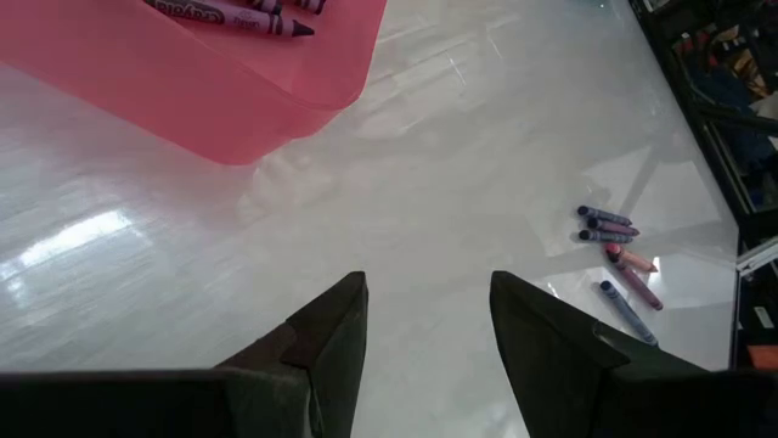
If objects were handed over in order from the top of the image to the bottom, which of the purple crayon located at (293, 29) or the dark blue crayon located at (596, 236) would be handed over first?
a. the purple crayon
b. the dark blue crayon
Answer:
a
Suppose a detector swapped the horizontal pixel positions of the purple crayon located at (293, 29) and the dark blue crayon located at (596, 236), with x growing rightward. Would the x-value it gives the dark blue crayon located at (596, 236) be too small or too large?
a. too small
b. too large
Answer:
a
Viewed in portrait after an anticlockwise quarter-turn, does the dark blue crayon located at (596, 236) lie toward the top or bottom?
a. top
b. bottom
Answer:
a
